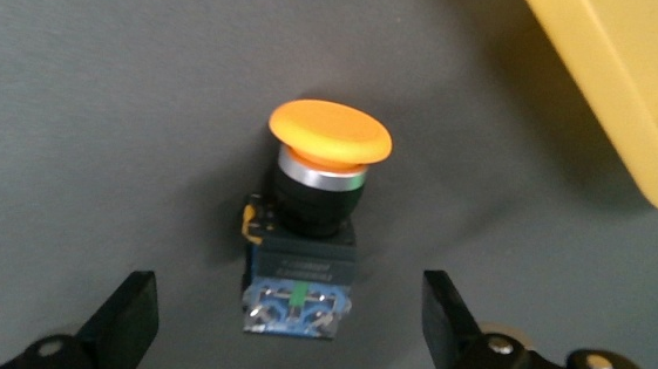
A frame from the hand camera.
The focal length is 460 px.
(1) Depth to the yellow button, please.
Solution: 5 in
